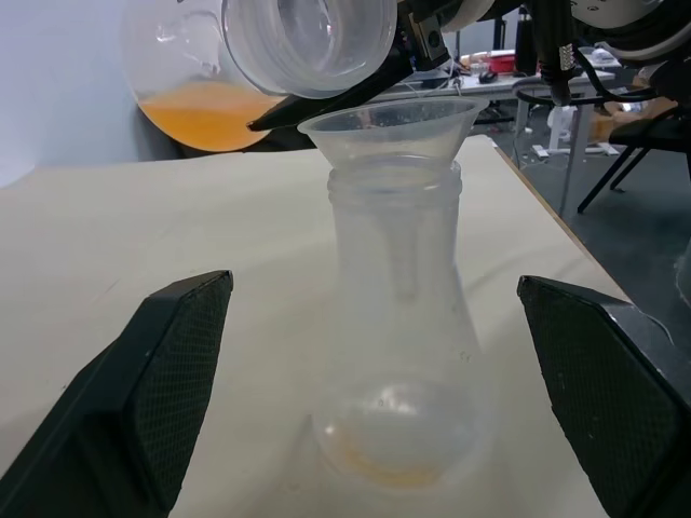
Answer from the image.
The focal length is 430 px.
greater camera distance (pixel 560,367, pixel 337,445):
pixel 337,445
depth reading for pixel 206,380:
83 mm
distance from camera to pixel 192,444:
76 mm
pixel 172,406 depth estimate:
67 mm
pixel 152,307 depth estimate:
73 mm
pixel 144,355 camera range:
62 mm
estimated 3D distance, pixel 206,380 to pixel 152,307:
20 mm
